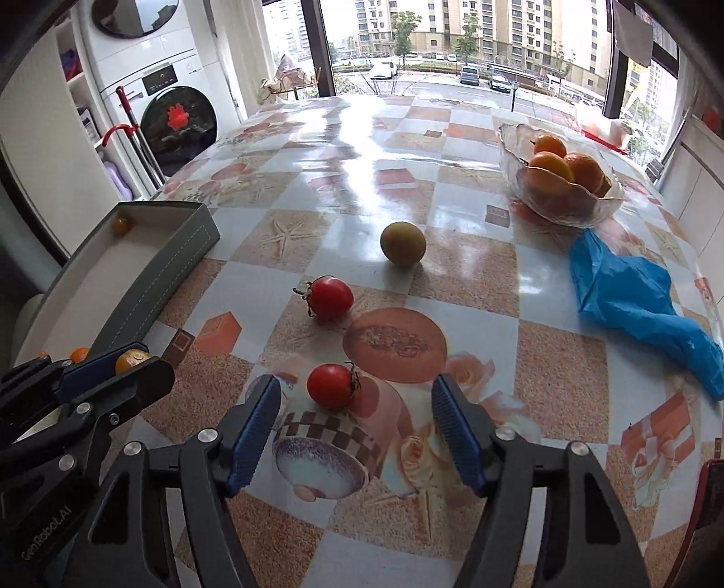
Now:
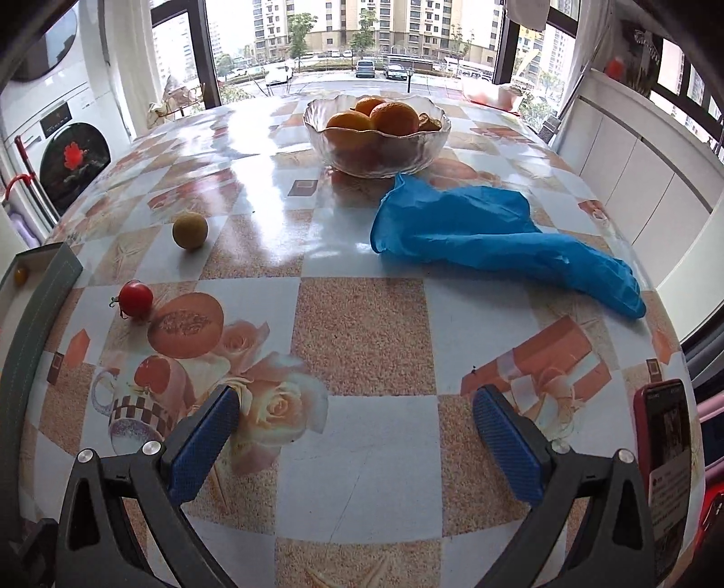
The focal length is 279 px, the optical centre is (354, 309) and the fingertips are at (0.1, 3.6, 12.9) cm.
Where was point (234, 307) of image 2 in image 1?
[455, 336]
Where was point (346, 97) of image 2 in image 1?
[523, 127]
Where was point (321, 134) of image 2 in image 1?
[523, 167]
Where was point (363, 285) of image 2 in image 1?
[567, 339]
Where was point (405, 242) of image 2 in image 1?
[600, 306]
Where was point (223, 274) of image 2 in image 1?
[438, 296]
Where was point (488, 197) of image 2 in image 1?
[646, 271]
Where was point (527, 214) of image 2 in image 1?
[668, 292]
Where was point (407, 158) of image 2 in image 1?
[589, 213]
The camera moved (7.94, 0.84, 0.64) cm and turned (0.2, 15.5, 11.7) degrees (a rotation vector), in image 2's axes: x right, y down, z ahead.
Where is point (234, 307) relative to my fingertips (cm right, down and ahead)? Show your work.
Match in image 1: (455, 336)
Lens distortion: too large to triangulate
Estimated depth ≈ 13.7 cm
Right of the camera ≈ -6.3 cm
Down from the camera ≈ -0.1 cm
Offset = (right, down, depth) - fingertips = (-6.3, -0.1, 13.7) - (0.1, 3.6, 12.9) = (-6.4, -3.7, 0.8) cm
Would closing now pinch that exact spot? no
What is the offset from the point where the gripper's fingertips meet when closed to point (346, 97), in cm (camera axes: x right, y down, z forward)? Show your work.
Match in image 1: (523, 127)
Lens distortion: too large to triangulate
Estimated depth ≈ 21.6 cm
Right of the camera ≈ -0.8 cm
Down from the camera ≈ -20.9 cm
Offset = (right, down, depth) - fingertips = (-0.8, -20.9, 21.6) - (0.1, 3.6, 12.9) = (-0.9, -24.5, 8.7) cm
Would closing now pinch that exact spot? no
